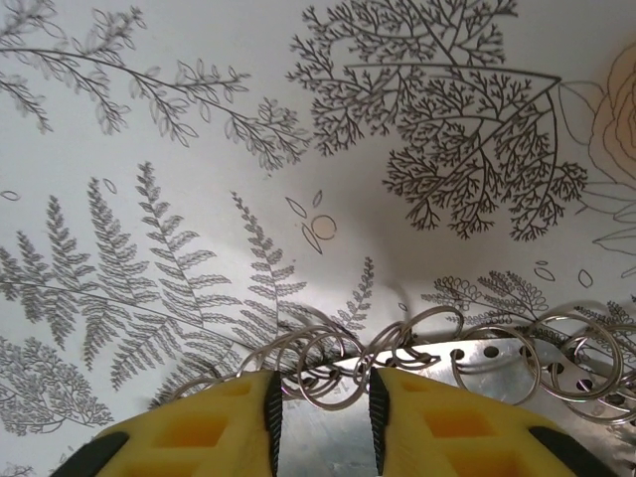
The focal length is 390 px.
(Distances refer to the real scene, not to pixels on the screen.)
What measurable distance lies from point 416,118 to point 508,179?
28mm

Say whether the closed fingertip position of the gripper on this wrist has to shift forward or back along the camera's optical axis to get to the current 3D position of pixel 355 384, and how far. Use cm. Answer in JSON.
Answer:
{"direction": "forward", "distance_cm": 3.6}

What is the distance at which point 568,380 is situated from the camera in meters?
0.114

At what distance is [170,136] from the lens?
11.1 centimetres

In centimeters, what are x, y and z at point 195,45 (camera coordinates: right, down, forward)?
(-3.3, -5.1, 10.1)

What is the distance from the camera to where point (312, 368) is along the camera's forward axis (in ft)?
0.425

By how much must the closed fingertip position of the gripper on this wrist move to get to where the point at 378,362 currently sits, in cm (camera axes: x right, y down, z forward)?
(1.7, 0.4, 3.1)

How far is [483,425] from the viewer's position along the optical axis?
2.58 inches

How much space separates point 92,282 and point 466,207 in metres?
0.125

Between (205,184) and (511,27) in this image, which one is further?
(205,184)

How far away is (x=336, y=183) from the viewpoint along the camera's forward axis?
10.7cm

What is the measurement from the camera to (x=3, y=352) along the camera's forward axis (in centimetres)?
15.5

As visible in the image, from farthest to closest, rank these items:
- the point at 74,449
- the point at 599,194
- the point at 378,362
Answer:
1. the point at 74,449
2. the point at 378,362
3. the point at 599,194

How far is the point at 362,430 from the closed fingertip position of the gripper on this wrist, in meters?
0.054

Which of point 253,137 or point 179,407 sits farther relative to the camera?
point 253,137

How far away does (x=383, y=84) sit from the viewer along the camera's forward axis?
96mm

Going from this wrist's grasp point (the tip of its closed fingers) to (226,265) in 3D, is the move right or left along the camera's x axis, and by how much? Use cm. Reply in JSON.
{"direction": "left", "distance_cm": 3.1}

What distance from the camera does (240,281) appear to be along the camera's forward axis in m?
0.123

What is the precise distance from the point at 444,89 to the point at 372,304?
6.3 cm

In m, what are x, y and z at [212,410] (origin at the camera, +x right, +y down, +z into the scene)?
(-0.020, 0.031, 0.070)

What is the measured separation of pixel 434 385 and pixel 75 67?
0.411 ft

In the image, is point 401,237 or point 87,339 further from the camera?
point 87,339

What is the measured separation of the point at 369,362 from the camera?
0.125m

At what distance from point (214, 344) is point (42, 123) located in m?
0.088

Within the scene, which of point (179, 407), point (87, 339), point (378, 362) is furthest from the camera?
point (87, 339)

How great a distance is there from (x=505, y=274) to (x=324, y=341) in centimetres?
5.8

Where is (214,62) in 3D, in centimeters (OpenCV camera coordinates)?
(-2.8, -4.6, 10.2)
